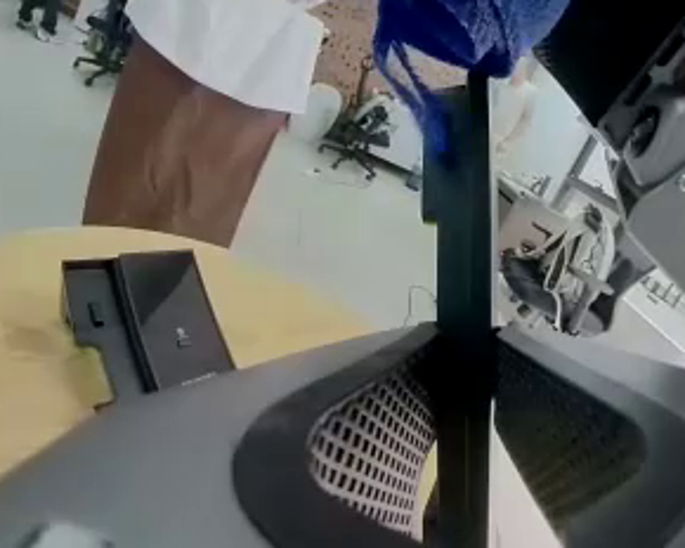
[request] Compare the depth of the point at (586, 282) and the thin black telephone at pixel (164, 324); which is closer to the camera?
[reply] the thin black telephone at pixel (164, 324)
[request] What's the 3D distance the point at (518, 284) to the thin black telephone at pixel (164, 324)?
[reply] approximately 4.9 ft
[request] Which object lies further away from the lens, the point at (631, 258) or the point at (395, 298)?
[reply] the point at (395, 298)
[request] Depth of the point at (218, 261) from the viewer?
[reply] approximately 1.7 ft
